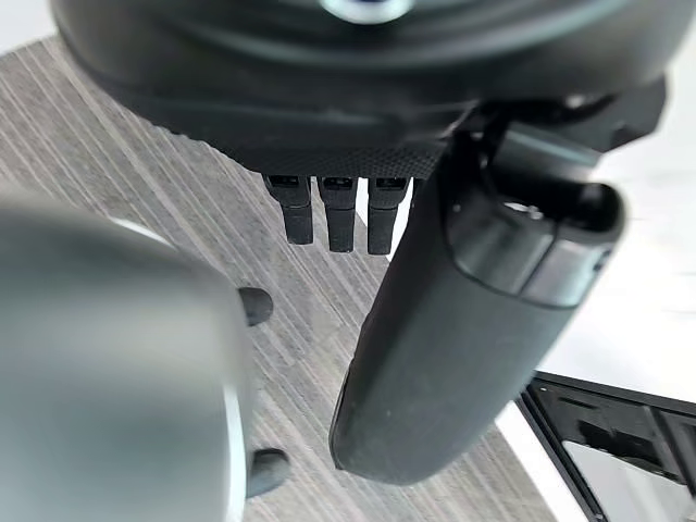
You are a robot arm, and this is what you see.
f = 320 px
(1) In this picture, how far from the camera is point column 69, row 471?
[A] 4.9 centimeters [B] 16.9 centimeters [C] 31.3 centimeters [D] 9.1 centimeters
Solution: D
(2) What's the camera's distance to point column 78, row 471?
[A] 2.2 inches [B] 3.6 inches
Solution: B
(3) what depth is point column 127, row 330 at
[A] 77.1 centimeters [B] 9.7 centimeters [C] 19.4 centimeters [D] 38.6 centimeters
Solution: B
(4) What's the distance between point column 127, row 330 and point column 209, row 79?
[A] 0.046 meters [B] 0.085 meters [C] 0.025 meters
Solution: B
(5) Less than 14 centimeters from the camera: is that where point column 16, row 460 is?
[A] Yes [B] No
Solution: A
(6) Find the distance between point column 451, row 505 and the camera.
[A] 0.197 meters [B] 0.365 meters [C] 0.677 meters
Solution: C
